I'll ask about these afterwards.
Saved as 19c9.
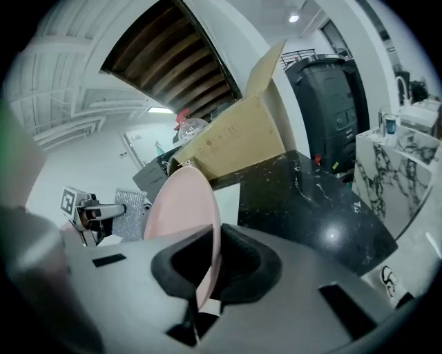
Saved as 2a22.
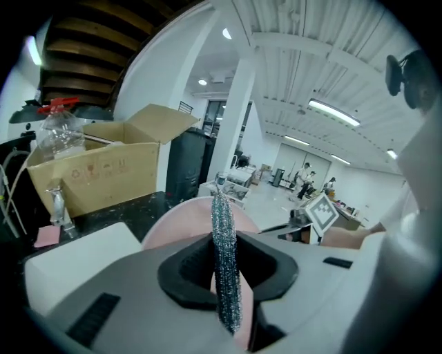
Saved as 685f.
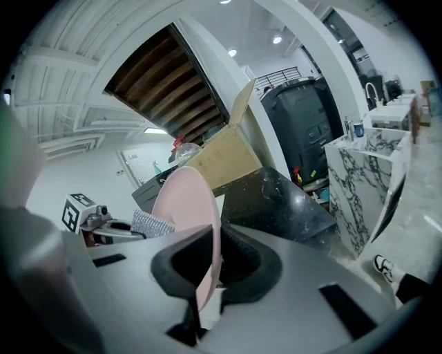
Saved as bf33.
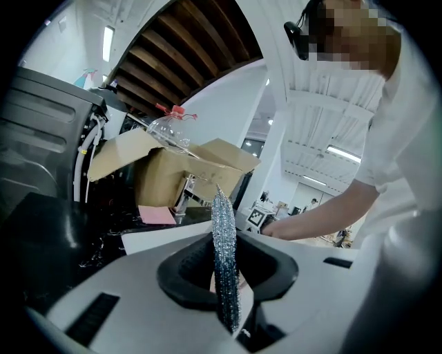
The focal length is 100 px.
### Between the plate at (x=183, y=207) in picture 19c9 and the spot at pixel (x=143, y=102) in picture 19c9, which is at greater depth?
Probably the spot at pixel (x=143, y=102) in picture 19c9.

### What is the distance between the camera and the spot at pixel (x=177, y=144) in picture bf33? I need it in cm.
That's 46.1 cm.

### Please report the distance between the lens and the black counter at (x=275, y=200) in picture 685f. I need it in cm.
I'd estimate 30.2 cm.

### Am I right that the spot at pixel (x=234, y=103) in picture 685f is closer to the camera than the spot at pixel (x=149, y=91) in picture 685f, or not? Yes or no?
yes

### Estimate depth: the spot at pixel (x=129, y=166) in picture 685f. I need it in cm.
It's about 214.9 cm away.

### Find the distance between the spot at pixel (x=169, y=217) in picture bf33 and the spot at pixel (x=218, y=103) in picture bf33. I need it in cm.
About 158.0 cm apart.

